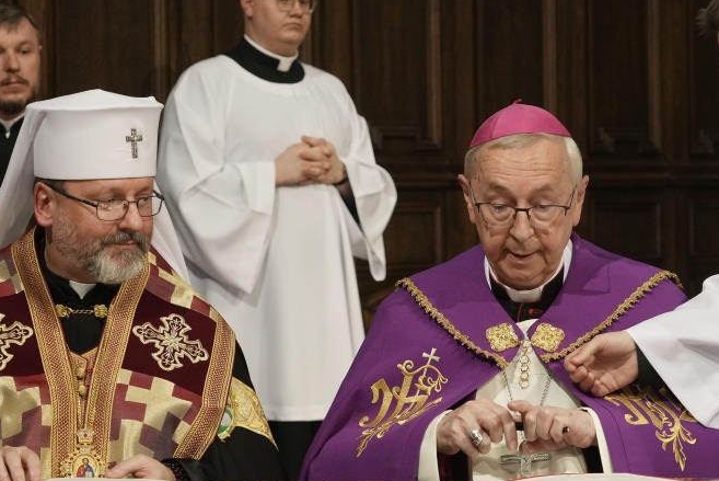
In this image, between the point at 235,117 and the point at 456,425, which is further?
the point at 235,117

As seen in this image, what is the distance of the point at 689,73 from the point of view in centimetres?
910

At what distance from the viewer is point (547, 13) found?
854 cm

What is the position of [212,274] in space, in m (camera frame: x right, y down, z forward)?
(-0.63, 0.15, 5.92)

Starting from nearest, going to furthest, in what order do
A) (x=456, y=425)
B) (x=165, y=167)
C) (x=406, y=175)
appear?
(x=456, y=425)
(x=165, y=167)
(x=406, y=175)

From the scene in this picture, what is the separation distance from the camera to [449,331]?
143 inches

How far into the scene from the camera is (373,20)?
7.73 m

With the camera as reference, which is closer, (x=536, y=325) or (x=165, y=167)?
(x=536, y=325)

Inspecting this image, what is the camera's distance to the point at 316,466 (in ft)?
11.5

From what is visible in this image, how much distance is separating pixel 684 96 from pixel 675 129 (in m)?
0.23

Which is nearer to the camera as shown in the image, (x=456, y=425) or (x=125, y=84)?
(x=456, y=425)

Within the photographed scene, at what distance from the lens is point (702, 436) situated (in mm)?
3335

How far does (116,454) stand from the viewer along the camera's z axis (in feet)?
11.2

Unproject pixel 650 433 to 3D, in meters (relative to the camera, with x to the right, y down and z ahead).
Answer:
(0.69, 0.46, 3.26)

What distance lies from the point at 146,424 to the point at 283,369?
251cm

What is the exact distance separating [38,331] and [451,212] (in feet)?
15.1

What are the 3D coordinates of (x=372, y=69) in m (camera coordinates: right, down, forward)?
(0.07, -0.95, 7.73)

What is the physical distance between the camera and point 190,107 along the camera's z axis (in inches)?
236

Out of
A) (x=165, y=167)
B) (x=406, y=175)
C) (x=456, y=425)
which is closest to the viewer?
(x=456, y=425)

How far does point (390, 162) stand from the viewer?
7713mm

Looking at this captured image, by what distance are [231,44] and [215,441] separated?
4.02m

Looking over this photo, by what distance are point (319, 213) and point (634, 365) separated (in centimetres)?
278

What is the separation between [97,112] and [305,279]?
252cm
